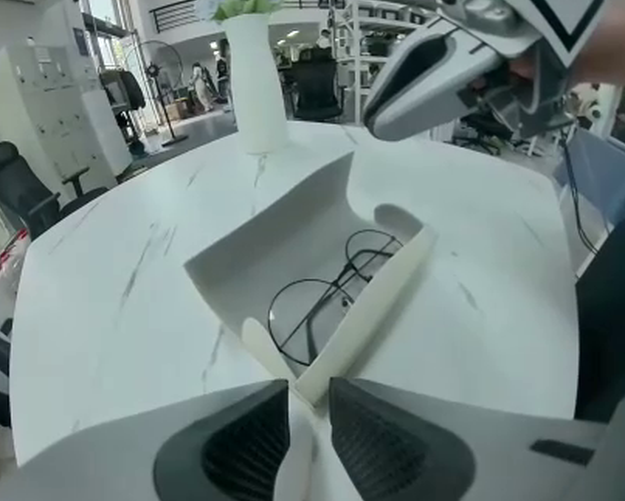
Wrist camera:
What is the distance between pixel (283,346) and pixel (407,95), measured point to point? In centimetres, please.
~18.6 centimetres
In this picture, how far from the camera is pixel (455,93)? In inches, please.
About 4.9 inches from the camera.
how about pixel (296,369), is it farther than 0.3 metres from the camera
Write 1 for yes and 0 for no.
0
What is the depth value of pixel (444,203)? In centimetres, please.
About 24.5 centimetres.
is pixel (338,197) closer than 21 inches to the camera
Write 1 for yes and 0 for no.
1
